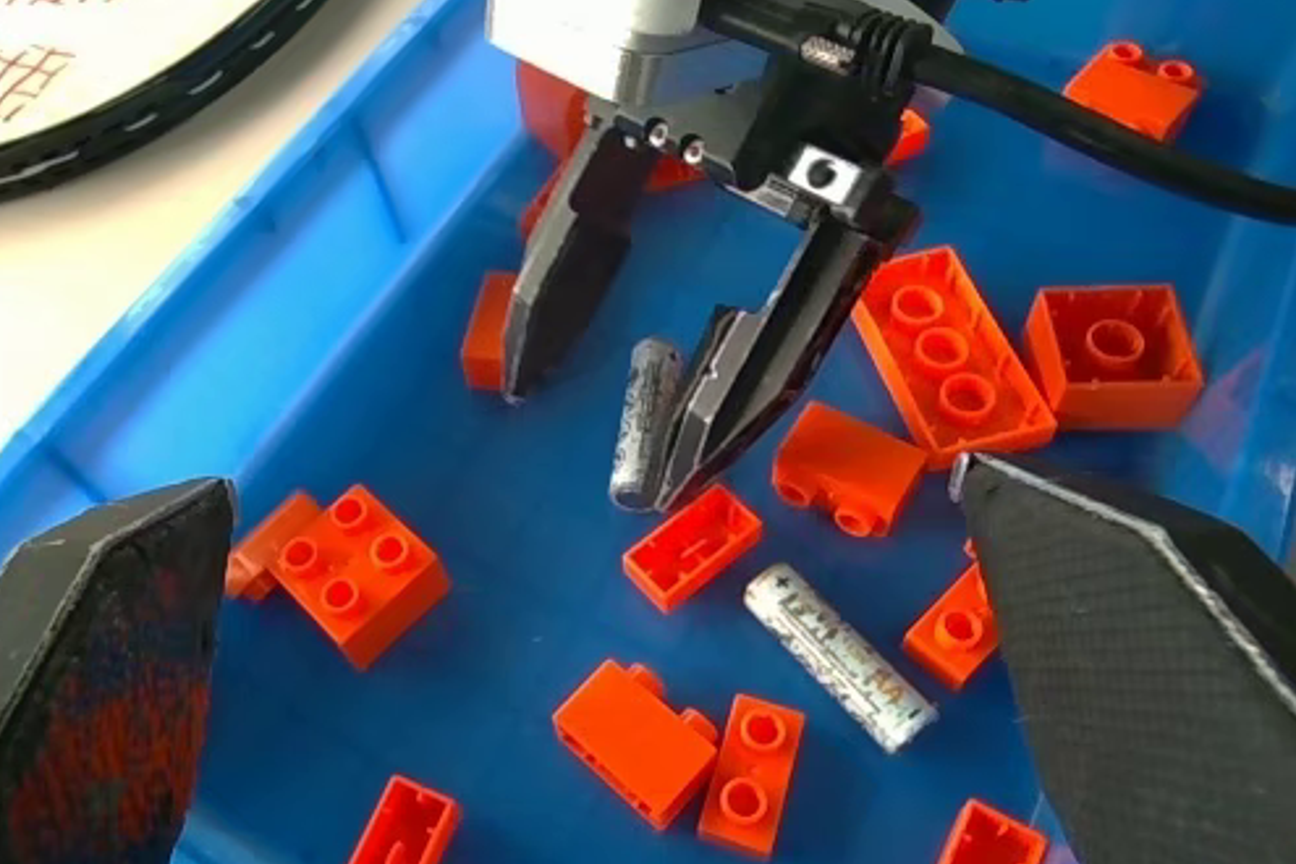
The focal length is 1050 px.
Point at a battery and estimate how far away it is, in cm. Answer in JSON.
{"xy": [781, 598], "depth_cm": 22.5}
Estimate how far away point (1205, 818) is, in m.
0.065
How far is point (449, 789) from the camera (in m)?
0.227
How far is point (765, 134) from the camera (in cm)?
19.5
